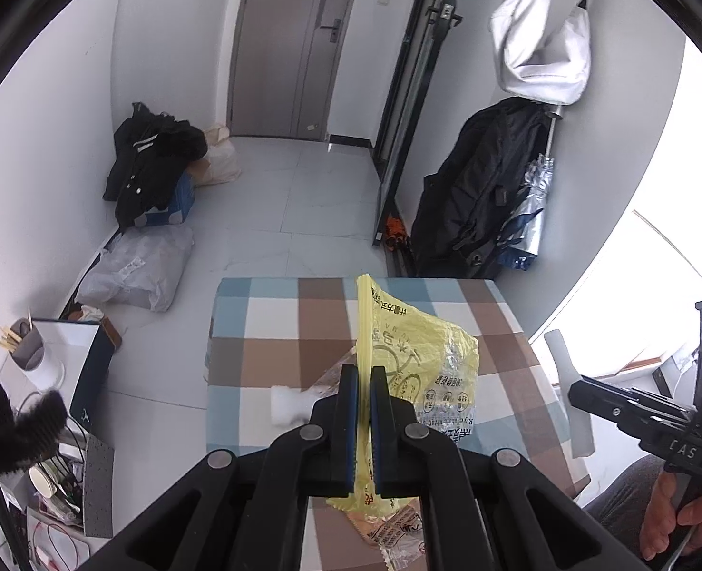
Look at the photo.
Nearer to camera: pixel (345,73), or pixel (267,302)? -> pixel (267,302)
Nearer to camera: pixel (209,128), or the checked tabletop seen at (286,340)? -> checked tabletop seen at (286,340)
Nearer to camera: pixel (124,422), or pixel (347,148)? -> pixel (124,422)
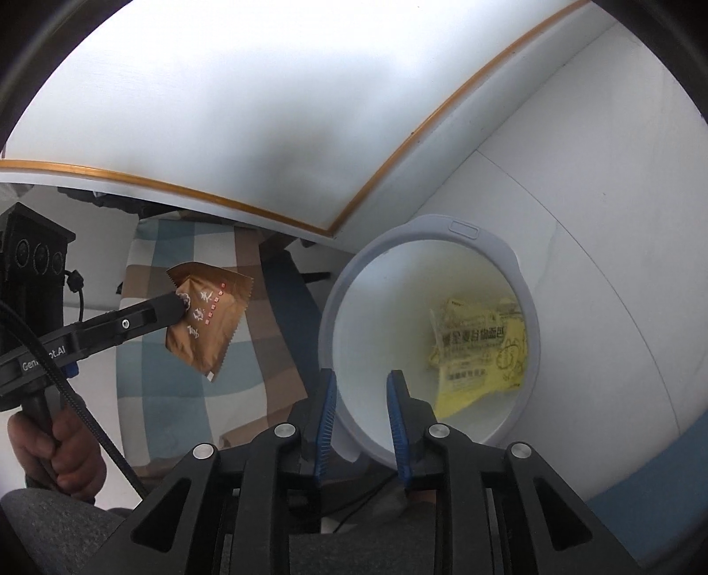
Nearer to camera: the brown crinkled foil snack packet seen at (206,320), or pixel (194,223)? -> brown crinkled foil snack packet seen at (206,320)
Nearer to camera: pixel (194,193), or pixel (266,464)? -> pixel (266,464)
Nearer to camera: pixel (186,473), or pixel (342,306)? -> pixel (186,473)
